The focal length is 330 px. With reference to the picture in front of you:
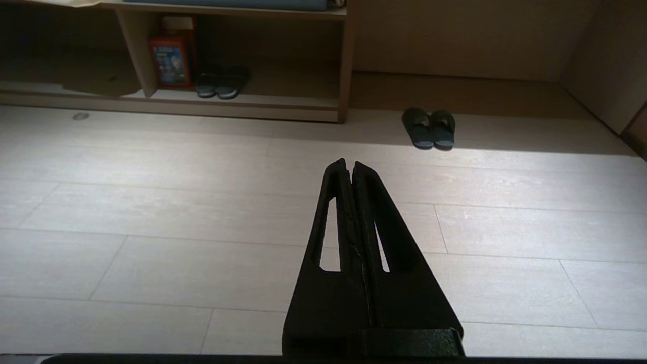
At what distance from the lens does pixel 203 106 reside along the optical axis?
1340mm

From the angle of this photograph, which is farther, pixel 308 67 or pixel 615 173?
pixel 308 67

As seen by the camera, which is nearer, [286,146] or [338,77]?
[286,146]

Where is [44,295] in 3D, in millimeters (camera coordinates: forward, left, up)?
(762, 663, -269)

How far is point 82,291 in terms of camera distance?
2.533 ft

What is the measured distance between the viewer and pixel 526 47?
1.63 metres

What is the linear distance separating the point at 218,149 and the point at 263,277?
57.6cm

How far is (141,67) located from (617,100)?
1.97m

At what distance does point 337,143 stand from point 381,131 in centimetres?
20.9

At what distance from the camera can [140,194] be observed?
1.02m

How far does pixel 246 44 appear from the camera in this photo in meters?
1.64

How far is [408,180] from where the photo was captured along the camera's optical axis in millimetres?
1124

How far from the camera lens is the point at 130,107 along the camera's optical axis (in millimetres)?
1354

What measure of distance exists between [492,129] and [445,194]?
0.52 meters

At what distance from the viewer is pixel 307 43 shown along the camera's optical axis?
5.345 feet

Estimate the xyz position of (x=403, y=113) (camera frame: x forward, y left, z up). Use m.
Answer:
(1.453, -0.350, 0.306)

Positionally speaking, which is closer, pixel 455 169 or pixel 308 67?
pixel 455 169

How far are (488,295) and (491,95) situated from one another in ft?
3.80

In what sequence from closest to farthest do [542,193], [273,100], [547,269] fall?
[547,269], [542,193], [273,100]

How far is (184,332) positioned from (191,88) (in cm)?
103.6

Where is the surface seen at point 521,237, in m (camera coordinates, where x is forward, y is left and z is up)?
(0.955, -0.580, -0.165)

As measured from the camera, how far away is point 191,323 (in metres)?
0.73

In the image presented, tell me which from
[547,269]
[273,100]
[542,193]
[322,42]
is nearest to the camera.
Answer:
[547,269]
